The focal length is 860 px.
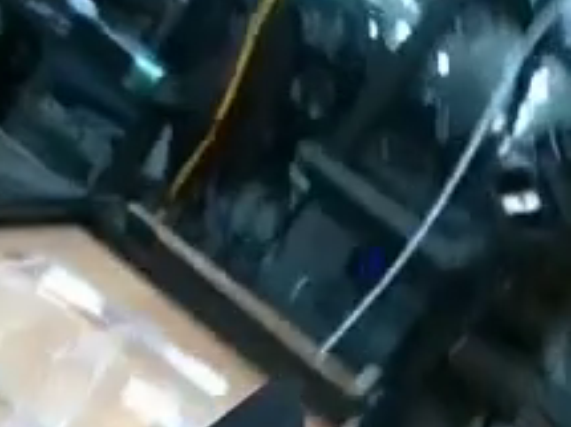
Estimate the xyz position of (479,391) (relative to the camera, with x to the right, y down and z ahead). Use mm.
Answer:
(162, 149, 701)

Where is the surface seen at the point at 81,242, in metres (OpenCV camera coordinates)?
(-0.178, 0.027, 0.762)

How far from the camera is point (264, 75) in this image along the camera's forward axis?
295.0 centimetres

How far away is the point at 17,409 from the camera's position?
0.474 metres

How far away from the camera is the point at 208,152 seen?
2.856m

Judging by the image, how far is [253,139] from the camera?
9.819 ft

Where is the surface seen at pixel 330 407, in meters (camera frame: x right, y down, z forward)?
(0.041, 0.174, 0.761)

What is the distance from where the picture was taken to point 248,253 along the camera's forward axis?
141.74 inches

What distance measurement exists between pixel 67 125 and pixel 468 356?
3135 millimetres

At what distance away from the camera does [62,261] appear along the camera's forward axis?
2.292 ft

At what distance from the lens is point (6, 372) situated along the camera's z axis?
0.501 metres

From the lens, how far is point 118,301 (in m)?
0.700

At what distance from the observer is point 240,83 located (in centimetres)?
285.3
